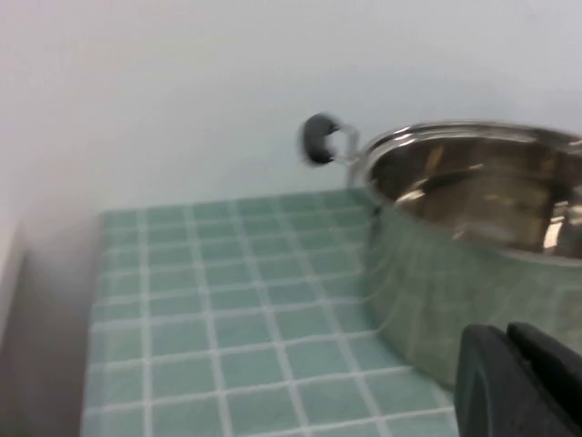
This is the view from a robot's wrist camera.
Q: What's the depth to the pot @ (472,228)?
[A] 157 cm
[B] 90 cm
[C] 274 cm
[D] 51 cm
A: D
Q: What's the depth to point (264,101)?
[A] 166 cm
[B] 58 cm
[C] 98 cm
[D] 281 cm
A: B
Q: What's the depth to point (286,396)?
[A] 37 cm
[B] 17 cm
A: A
